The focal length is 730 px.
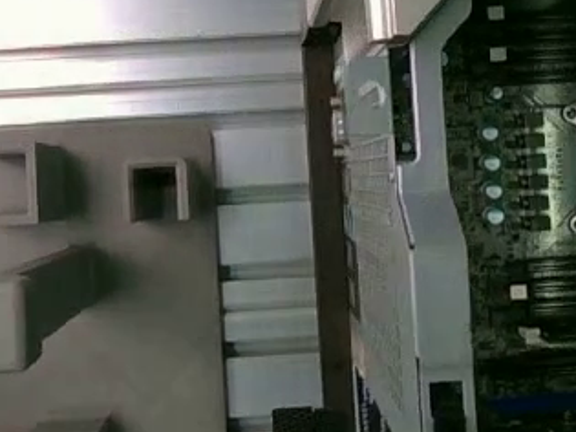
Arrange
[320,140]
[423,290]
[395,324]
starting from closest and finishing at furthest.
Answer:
[423,290] < [395,324] < [320,140]

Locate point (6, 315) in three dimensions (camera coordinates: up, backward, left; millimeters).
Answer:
(-32, -234, 91)

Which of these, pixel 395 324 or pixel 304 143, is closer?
pixel 395 324

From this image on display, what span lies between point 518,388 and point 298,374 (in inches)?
4.33

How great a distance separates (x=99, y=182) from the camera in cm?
37.2

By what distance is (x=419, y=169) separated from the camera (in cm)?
22.8

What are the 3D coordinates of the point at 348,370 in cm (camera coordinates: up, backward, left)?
(-7.6, -37.0, -3.0)

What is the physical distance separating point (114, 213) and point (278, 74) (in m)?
0.112

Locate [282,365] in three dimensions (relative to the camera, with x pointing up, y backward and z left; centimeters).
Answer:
(-7.7, -38.6, 0.3)

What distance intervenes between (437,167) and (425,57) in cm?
3.5

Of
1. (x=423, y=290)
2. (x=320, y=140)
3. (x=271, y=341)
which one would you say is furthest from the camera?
(x=271, y=341)

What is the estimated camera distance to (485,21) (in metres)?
0.354

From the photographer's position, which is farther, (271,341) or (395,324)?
(271,341)

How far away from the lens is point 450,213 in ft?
0.728

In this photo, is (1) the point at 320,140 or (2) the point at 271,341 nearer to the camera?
(1) the point at 320,140

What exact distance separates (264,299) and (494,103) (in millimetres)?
154

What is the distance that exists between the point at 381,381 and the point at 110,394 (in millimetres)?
157

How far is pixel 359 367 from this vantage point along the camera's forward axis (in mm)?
347

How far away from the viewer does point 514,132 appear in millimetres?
365

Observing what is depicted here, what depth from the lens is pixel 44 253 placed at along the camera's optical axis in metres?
0.370

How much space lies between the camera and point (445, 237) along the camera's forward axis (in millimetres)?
215

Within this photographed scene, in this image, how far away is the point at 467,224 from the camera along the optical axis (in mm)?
367

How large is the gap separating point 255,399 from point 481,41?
8.52 inches
